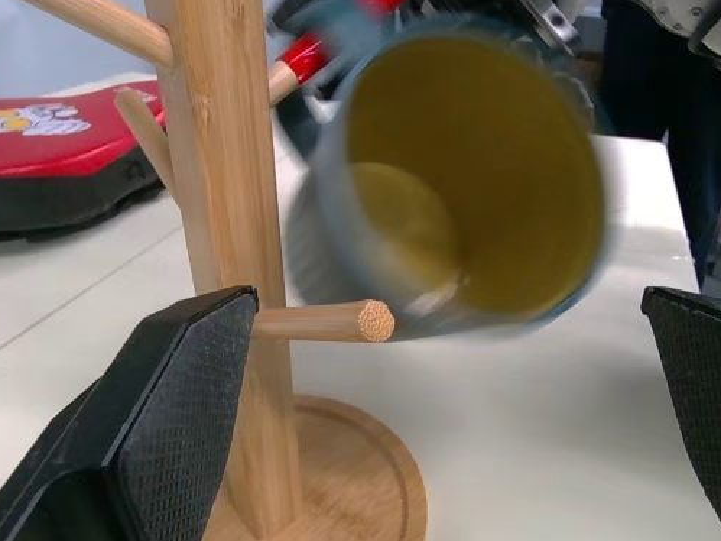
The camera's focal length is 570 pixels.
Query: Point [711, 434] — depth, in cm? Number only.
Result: 8
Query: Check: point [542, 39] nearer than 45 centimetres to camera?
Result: Yep.
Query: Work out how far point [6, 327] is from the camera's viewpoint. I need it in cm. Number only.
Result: 35
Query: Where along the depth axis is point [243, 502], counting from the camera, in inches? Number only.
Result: 8
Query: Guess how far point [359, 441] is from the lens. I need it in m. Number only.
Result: 0.26
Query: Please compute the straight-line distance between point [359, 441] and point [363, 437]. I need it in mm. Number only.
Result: 3
